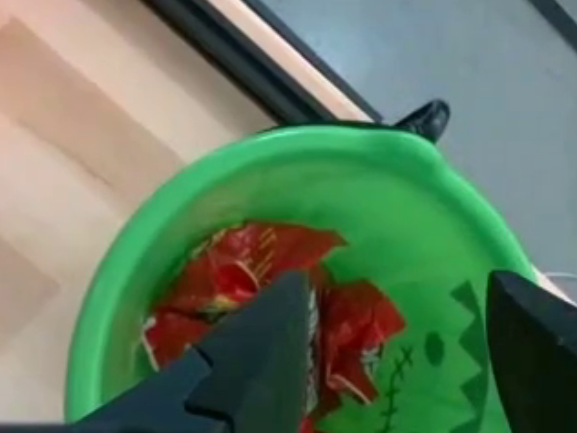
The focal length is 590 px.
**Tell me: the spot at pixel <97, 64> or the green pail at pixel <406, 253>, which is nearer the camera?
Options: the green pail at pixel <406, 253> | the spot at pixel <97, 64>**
the green pail at pixel <406, 253>

